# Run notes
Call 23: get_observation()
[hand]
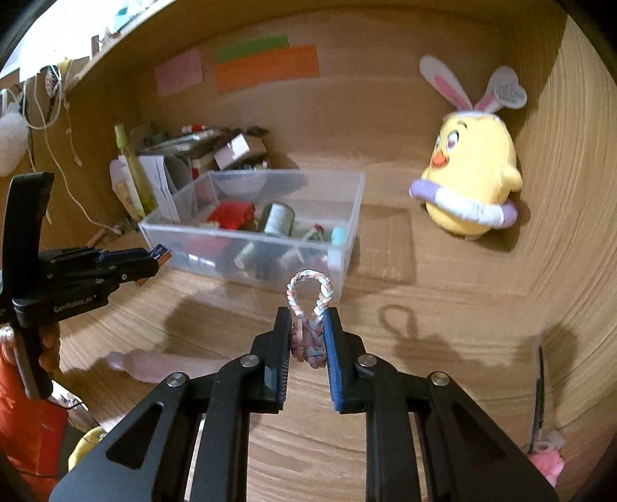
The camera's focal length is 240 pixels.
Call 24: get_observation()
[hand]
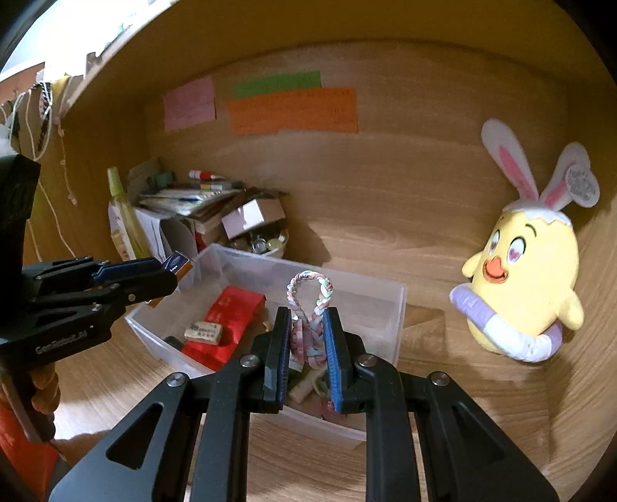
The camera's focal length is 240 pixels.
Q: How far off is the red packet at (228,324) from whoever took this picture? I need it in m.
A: 0.255
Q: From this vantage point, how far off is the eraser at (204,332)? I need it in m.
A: 0.232
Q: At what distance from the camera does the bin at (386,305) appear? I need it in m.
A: 0.249
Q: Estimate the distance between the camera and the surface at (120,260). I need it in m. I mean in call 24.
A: 0.420
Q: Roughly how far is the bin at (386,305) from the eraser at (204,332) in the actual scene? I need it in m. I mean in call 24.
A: 0.202
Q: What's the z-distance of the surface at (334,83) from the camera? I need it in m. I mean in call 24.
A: 0.251
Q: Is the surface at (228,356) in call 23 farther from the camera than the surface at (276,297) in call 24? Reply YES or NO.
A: NO
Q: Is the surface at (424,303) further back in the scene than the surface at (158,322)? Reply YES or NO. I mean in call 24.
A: YES
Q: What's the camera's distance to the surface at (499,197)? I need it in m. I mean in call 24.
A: 0.235
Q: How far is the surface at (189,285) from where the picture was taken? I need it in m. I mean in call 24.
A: 0.278
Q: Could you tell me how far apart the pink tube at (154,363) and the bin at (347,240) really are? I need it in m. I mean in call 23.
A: 0.207
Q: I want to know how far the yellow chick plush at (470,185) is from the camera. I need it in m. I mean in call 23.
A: 0.217
